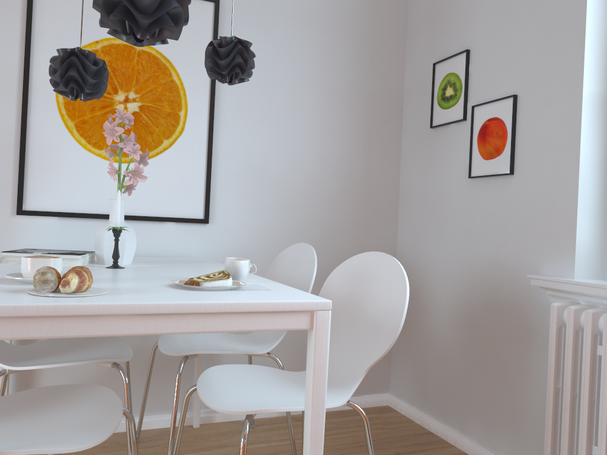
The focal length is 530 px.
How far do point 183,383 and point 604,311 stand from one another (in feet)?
5.68

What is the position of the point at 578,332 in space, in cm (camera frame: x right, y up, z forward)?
(94, -36, 170)

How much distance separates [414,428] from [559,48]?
5.81 feet

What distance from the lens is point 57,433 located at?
1.17 m

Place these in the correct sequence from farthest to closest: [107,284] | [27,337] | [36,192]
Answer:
[36,192] > [107,284] > [27,337]

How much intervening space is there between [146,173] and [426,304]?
58.0 inches

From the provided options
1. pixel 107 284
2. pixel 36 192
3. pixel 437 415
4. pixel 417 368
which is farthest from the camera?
pixel 417 368

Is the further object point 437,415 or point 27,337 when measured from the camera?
point 437,415

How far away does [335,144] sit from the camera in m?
2.70

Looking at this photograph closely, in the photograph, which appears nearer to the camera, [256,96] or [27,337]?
[27,337]

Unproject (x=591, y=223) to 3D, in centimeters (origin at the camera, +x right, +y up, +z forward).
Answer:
(108, -1, 186)

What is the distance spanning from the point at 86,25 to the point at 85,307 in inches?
64.0

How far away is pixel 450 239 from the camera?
245 cm

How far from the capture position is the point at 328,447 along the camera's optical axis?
226 centimetres

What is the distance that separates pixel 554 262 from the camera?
1.91 meters

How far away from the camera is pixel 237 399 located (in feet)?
4.78

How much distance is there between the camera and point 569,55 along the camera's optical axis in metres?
1.89

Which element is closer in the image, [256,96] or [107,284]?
[107,284]

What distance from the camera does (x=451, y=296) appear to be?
2424 millimetres

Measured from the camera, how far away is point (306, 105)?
2.64m

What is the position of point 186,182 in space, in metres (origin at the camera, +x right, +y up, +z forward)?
(-0.46, 0.18, 2.41)

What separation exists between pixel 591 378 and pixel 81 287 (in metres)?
1.53

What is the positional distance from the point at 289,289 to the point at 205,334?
0.95 meters
